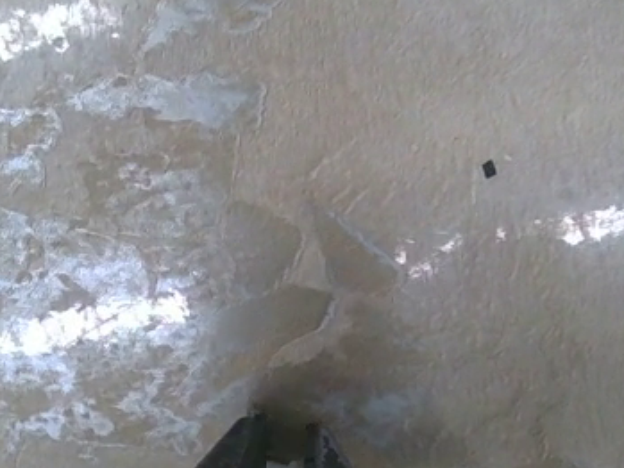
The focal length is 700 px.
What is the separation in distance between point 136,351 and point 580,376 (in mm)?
93

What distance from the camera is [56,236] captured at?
0.136 metres

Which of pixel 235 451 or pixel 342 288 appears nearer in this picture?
pixel 235 451

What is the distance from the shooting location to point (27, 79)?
12.8cm

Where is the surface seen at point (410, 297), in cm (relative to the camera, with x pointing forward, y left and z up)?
(13.9, -2.0, -1.3)

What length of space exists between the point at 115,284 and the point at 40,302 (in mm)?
16

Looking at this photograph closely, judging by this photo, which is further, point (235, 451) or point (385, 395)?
point (385, 395)

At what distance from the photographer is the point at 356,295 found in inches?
5.47

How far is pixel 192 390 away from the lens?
145 millimetres

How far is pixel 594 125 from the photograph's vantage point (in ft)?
0.426

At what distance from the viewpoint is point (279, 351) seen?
142mm

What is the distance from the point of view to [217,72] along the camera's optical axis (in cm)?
12.7

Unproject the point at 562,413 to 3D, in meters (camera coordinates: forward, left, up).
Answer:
(0.146, -0.054, -0.039)

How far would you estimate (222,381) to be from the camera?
14.4 centimetres

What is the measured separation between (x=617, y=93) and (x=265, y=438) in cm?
9.2

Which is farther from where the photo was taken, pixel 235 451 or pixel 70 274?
pixel 70 274

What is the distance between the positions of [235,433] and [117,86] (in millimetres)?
66

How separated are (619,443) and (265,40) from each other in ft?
0.368

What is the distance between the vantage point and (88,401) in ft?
0.477

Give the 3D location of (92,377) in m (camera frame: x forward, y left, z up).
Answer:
(0.144, 0.046, -0.030)

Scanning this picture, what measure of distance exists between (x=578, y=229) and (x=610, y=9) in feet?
0.129
